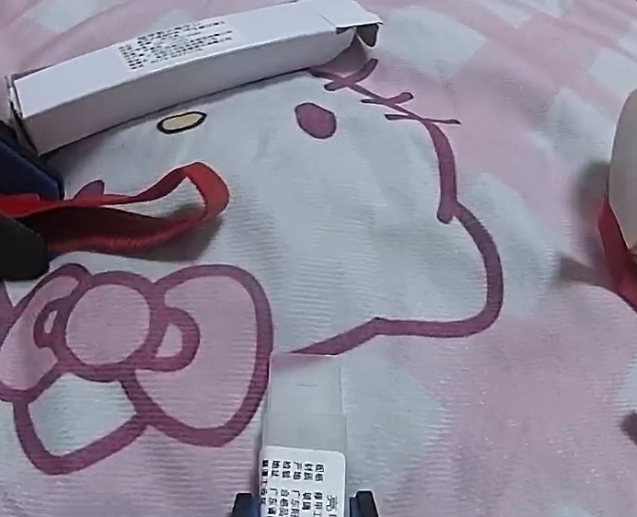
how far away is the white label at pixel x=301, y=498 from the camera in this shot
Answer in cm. 10.8 centimetres
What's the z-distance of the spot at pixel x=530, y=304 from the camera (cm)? 14.8 centimetres
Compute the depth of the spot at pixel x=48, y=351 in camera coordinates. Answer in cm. 12.6 centimetres
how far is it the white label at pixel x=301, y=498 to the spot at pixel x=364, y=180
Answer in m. 0.092 metres
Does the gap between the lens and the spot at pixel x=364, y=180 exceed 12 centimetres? Yes
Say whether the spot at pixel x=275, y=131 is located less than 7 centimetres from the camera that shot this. No
